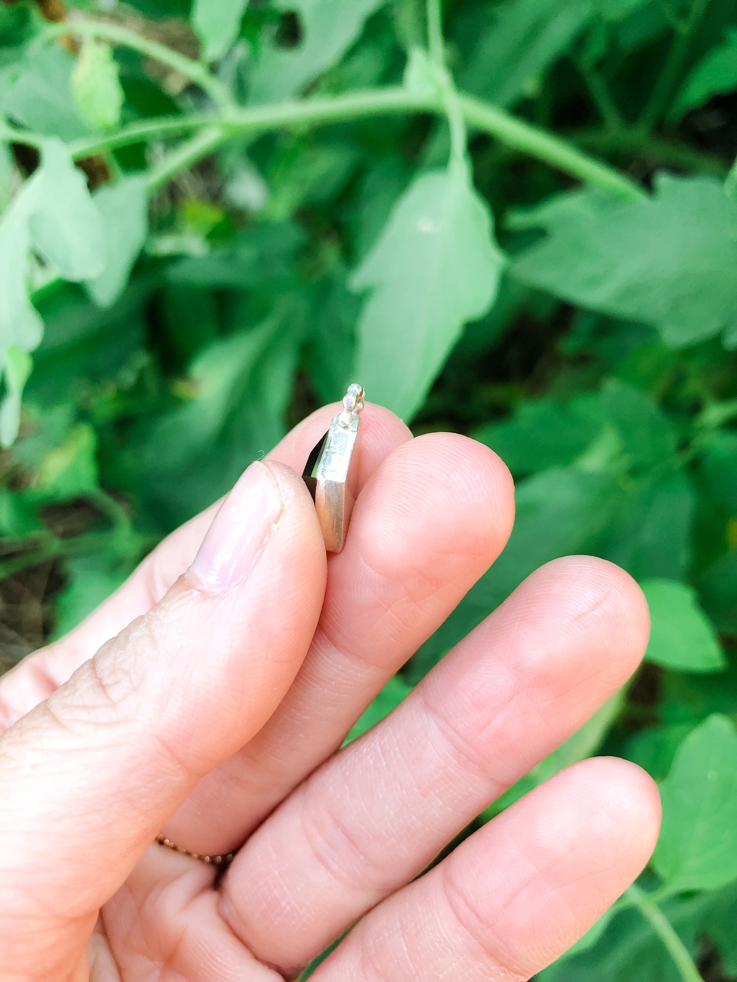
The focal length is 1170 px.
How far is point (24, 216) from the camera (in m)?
0.284
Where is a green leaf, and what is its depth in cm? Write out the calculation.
Pixel: (424, 286)
Endpoints: (384, 403), (463, 166)
Apparent span = √((463 - 384)² + (403 - 166)²) = 250 px
Real span ≈ 6.5 cm
Depth = focal length × real span / apparent span = 1170 × 6.5 / 250 = 30.4 cm
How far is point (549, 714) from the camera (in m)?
0.271
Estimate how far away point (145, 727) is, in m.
0.241
